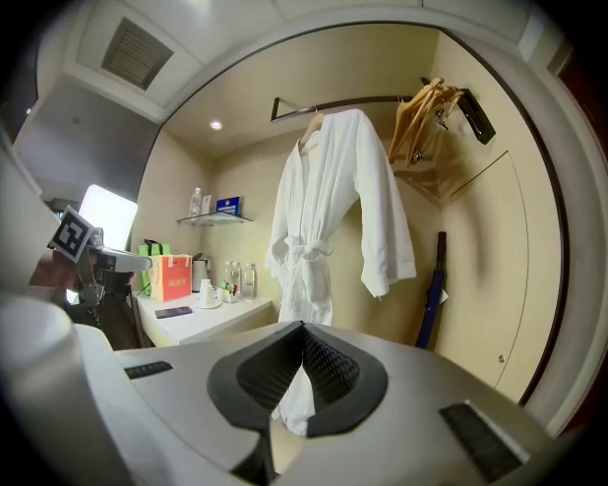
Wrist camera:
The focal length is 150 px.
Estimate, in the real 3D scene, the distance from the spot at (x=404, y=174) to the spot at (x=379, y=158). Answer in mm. 498 mm
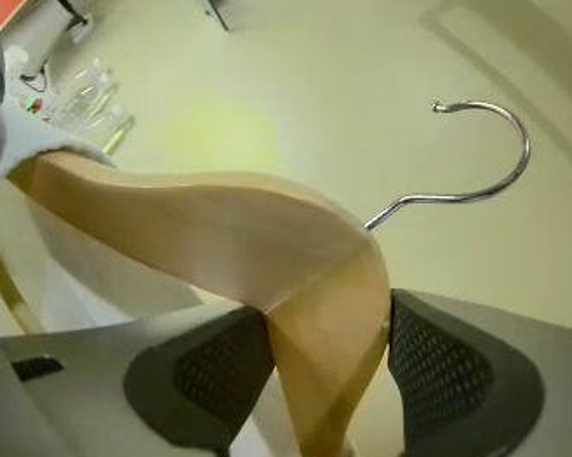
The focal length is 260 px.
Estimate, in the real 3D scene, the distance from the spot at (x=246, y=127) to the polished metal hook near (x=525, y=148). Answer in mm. 523 mm
